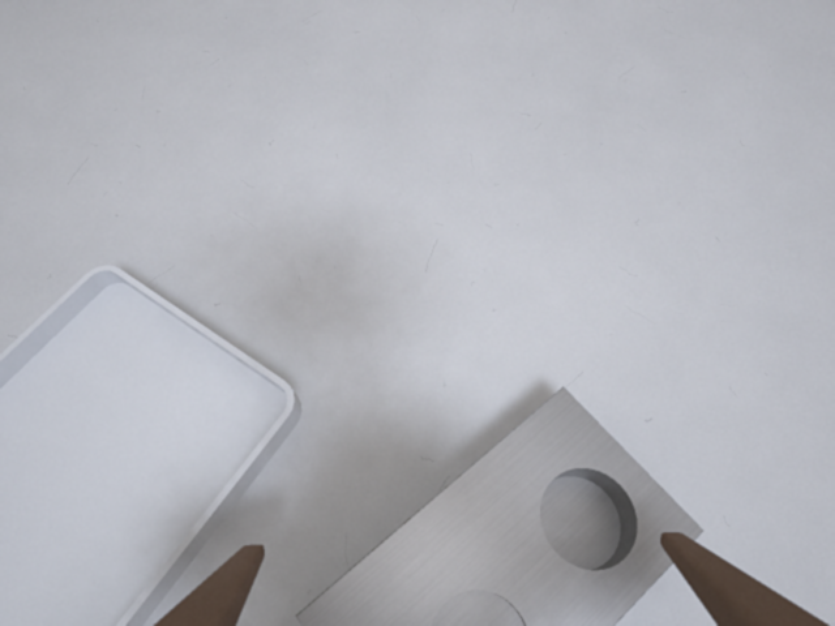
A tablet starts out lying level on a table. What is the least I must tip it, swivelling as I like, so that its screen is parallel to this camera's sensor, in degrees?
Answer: About 26 degrees.
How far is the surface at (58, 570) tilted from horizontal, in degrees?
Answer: About 0 degrees.
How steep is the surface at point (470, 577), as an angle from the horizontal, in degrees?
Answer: About 0 degrees.
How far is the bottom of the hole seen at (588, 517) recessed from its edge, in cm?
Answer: About 1.6 centimeters.
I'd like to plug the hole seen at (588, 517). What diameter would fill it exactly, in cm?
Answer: About 2.9 centimeters.
